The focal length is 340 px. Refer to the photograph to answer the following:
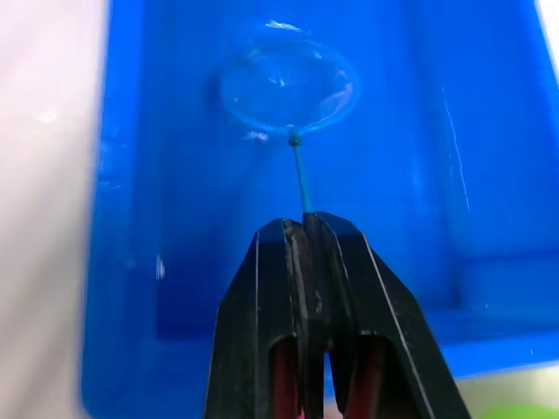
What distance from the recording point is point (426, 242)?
18.9cm

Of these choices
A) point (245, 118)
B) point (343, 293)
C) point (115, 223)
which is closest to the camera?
point (343, 293)

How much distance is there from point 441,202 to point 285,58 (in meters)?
0.12

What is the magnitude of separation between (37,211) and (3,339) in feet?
0.18

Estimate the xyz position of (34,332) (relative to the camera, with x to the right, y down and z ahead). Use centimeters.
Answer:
(-10.5, 5.4, 14.4)

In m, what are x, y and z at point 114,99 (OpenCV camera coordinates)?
(-0.060, -0.039, 0.124)

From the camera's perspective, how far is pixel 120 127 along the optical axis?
12.2 cm

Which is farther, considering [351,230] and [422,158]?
[422,158]

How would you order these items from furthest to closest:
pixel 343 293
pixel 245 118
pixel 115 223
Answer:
pixel 245 118 → pixel 115 223 → pixel 343 293

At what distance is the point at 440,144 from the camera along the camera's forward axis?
20.6 cm

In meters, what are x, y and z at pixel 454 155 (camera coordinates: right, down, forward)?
(0.104, -0.031, 0.202)

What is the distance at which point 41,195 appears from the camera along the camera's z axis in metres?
0.16

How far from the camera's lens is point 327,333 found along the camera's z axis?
61 millimetres

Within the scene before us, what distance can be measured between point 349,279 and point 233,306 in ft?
0.07

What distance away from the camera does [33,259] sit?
15.2 cm

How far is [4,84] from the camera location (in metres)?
0.17

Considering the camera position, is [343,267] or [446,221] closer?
[343,267]

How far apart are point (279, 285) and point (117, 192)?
3.26 inches

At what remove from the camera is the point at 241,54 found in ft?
0.61

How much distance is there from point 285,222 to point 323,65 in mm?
132

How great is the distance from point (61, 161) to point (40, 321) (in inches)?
2.87

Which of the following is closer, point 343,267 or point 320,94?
point 343,267

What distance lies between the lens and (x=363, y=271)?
65 millimetres
